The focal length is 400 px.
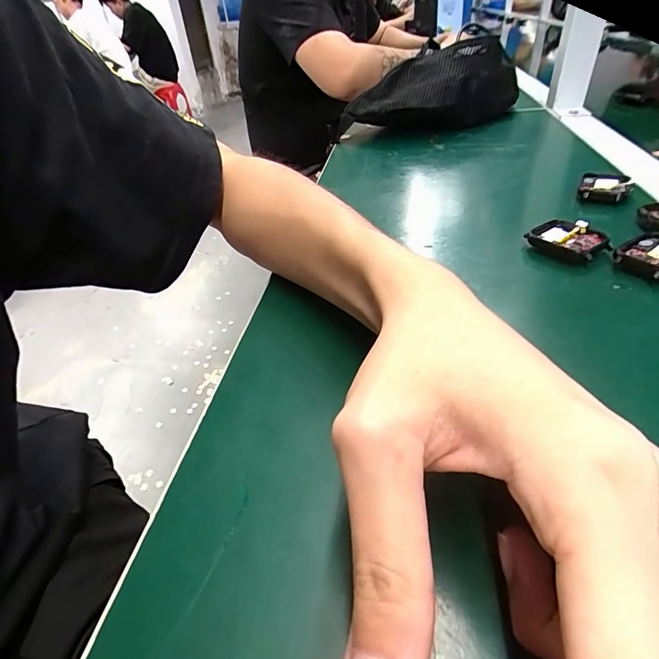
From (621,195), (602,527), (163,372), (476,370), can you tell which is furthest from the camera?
(163,372)

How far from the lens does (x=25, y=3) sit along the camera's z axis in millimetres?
198

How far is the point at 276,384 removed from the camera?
0.702ft

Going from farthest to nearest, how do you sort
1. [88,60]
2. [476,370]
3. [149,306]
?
[149,306] > [88,60] > [476,370]

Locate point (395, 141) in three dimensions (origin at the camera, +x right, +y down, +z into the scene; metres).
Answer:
(0.092, -0.261, 0.557)

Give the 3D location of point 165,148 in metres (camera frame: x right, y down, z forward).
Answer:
(-0.109, -0.121, 0.268)

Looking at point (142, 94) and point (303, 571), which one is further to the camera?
point (142, 94)

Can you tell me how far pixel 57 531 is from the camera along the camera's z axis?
0.912ft

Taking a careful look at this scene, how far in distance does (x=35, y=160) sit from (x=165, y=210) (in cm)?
7.9

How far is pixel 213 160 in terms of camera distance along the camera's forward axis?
30.2 centimetres

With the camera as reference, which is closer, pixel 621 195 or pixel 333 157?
pixel 621 195

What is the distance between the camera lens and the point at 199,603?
135 mm

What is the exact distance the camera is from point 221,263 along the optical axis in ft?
6.230

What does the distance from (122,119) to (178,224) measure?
2.81 inches

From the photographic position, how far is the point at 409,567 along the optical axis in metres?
0.098

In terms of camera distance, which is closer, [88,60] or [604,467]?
[604,467]

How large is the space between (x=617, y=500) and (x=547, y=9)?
2.328 m

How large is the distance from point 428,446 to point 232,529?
0.287 feet

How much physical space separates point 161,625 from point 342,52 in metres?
1.066

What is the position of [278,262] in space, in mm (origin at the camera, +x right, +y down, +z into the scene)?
(-34, -44, 266)

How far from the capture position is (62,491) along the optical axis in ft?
0.997

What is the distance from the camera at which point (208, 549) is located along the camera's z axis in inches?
5.86

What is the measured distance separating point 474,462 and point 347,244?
12.5 cm
